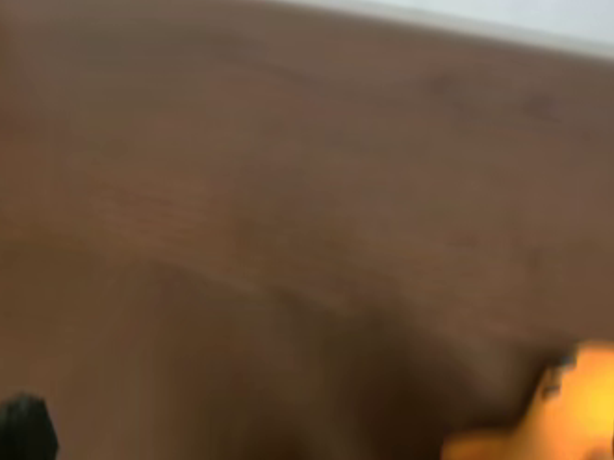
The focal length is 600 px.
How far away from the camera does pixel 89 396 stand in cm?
31.8

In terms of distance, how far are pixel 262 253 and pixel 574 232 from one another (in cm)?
21.0

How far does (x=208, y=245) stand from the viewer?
387mm

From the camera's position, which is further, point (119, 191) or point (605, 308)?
point (119, 191)

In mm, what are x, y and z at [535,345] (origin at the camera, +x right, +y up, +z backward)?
(132, -67, -344)

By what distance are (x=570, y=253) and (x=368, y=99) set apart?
20.1 centimetres

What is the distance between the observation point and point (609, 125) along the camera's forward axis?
18.87 inches

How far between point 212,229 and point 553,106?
0.302m

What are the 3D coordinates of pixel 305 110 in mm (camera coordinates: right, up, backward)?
(-1, 95, -478)

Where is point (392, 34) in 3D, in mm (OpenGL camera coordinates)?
(80, 183, -558)

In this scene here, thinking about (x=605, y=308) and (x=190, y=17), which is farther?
(x=190, y=17)

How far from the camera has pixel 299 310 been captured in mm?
355

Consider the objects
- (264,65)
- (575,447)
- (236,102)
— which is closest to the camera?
(575,447)

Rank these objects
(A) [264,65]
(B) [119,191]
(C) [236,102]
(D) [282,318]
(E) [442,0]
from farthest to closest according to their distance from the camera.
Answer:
1. (E) [442,0]
2. (A) [264,65]
3. (C) [236,102]
4. (B) [119,191]
5. (D) [282,318]

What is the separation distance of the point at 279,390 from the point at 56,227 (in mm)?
184

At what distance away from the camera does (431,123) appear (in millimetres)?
473

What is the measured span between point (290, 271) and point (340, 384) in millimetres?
81

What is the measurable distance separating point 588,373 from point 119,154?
0.335 m

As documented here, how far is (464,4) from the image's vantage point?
1.828 ft

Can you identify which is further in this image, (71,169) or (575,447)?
(71,169)

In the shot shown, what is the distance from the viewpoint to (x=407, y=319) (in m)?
0.353

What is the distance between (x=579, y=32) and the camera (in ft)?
1.791

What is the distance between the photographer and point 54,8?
571 millimetres
